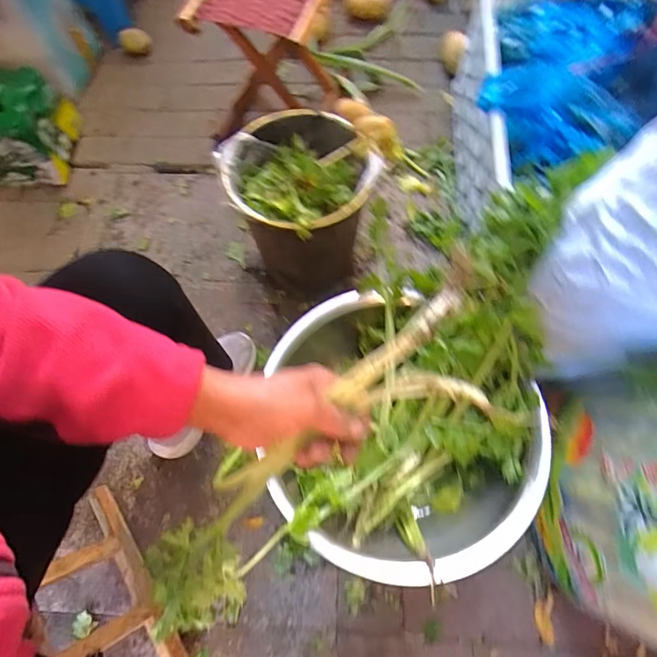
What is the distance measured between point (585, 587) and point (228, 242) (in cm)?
85.6

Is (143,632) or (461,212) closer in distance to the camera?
(143,632)

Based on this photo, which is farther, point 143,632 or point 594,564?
point 143,632

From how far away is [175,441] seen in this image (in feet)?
2.376

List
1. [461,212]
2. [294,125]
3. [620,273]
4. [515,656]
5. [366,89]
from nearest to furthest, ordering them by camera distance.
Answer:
1. [620,273]
2. [515,656]
3. [294,125]
4. [461,212]
5. [366,89]

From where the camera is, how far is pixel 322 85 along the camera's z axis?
3.766 ft

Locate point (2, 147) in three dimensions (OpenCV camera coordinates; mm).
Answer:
(-690, -382, 900)

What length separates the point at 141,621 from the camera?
2.071ft

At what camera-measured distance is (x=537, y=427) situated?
62.4 centimetres

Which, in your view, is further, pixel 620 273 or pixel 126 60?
pixel 126 60

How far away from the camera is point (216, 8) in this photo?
3.009 ft

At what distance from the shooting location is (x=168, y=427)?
0.330 m

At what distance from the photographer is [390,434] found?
67.8 centimetres

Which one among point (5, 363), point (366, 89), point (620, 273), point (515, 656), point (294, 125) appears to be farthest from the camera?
point (366, 89)

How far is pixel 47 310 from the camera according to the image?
31.2cm

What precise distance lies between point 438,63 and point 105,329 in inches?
47.57

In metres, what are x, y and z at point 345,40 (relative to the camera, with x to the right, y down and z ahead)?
(0.047, -0.803, 1.192)

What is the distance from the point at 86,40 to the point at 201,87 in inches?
15.00

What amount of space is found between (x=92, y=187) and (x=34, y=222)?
151 millimetres

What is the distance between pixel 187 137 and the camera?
3.389 feet

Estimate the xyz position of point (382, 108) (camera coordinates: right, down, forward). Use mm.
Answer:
(142, -579, 1128)

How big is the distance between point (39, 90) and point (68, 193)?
0.711ft

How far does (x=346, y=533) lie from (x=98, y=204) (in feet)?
2.924
